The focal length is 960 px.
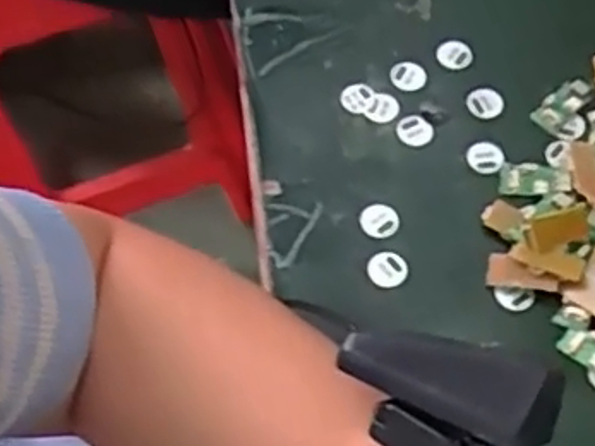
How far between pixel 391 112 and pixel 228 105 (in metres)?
0.585

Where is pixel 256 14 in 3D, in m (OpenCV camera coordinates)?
(-0.021, -0.110, 0.514)

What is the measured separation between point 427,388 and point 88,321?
14.3cm

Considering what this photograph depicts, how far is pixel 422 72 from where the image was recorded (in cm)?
48.8

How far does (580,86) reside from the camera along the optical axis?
0.475 metres

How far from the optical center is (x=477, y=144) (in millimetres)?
462

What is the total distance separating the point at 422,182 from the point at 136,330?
0.535 feet

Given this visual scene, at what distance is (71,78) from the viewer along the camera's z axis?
1.062 meters

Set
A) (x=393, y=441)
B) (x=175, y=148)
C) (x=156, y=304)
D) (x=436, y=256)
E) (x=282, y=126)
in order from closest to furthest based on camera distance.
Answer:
(x=393, y=441) < (x=156, y=304) < (x=436, y=256) < (x=282, y=126) < (x=175, y=148)

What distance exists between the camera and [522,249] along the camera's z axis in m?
0.422

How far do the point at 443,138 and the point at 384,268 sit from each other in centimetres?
7.8

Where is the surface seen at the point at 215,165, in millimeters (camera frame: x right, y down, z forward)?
(-98, -68, 1160)

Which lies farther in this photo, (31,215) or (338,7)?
(338,7)

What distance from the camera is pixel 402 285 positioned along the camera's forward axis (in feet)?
1.420

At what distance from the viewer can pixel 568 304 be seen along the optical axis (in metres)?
0.413

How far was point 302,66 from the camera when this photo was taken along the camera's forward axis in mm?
492

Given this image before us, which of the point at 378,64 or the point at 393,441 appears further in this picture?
the point at 378,64

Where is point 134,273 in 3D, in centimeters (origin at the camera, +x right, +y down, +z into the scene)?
(-6.3, 2.0, 37.7)

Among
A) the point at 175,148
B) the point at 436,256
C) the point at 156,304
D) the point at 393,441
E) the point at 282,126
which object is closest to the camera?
the point at 393,441

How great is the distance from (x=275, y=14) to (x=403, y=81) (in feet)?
0.261

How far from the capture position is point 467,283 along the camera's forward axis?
1.410ft

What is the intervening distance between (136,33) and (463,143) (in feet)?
1.866

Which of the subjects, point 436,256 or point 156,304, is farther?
point 436,256
